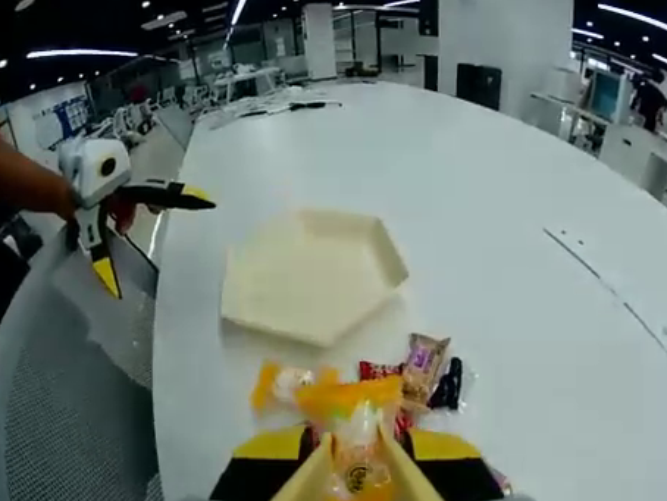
Q: I need to know which of the white worktop at (510,232) and the orange snack packet at (353,456) is farther from the camera.
A: white worktop
Q: Not the pixel distance, the real one: how far is the orange snack packet at (353,456) from point (572,85)? (Unit: cm) Number only.
A: 289.0
Q: How far is the white worktop at (510,232) located from point (476,369)? (Unit: cm) Number only.
A: 25.2
Q: 20 cm — is point (476,369) closer than that to the camera? Answer yes or no.
A: no
Q: Estimate the true distance between point (293,498) and point (285,66). (Unit: cm) Number only.
A: 671.0
Q: For this image, is the camera closer to point (285,66) or not, when compared with point (572,85)? Answer yes or no.
A: no
Q: What's the depth to point (329,307)? (Unit: cm) Number only.
A: 32.4
